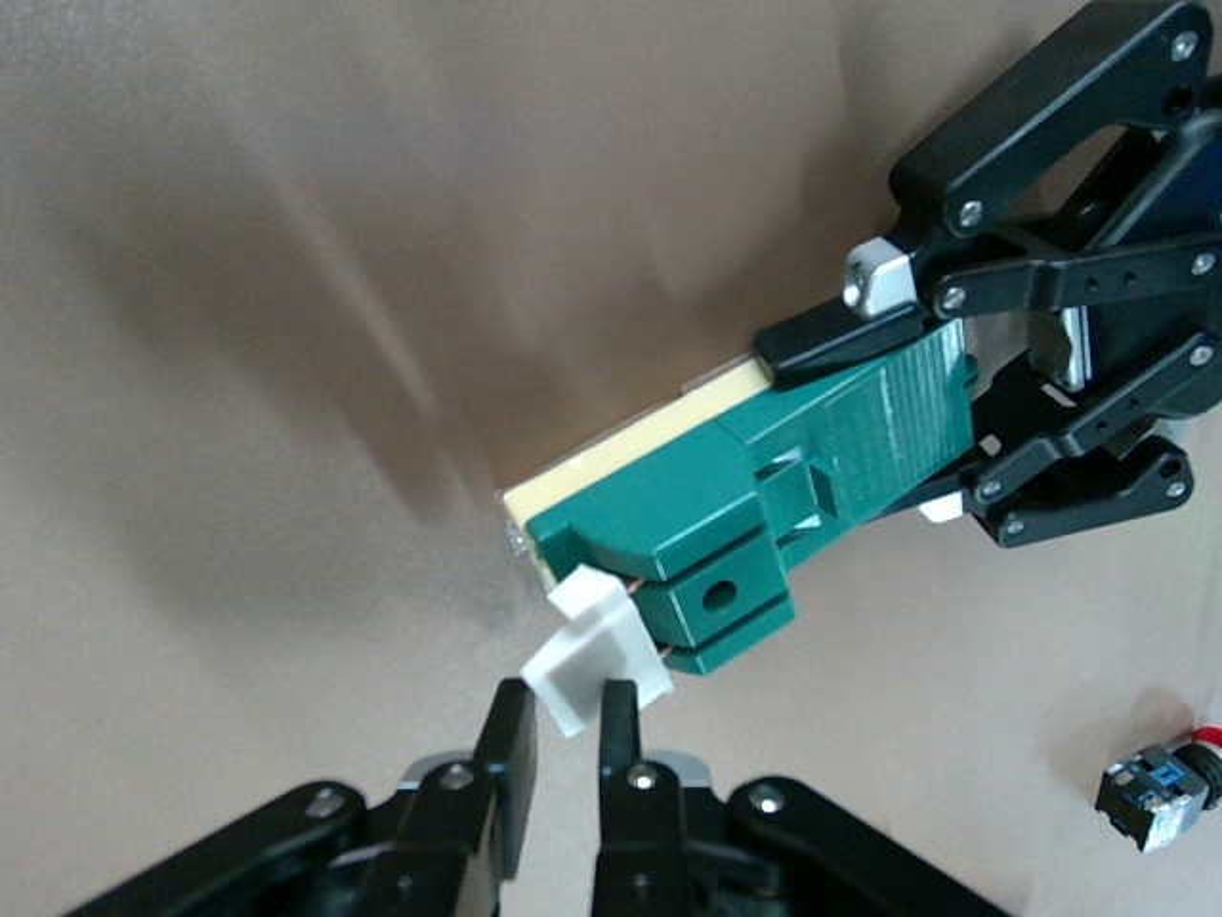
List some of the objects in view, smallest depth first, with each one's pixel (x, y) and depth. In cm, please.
1. white plastic connector: [604, 637], 15.5 cm
2. blue black electronic component: [1152, 795], 37.7 cm

